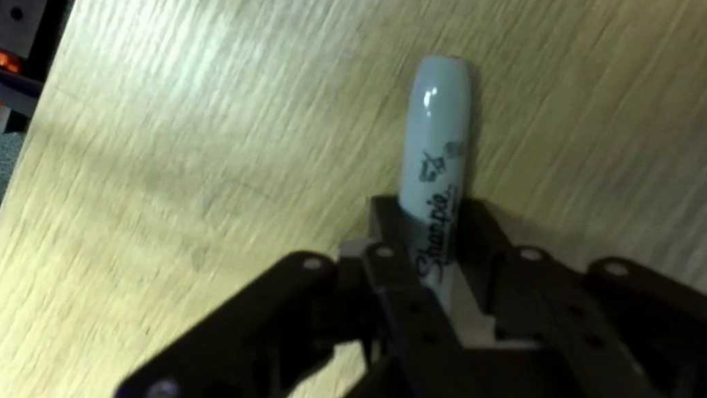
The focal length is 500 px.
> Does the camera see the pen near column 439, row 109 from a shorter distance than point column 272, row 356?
Nope.
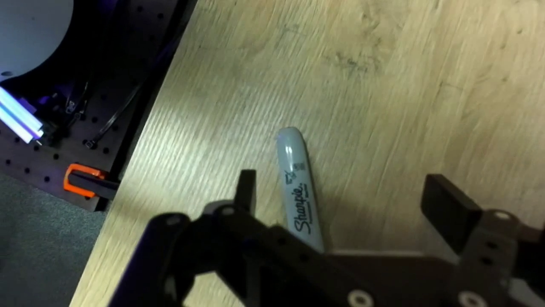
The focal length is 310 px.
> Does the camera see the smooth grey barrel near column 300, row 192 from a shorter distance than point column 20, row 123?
Yep.
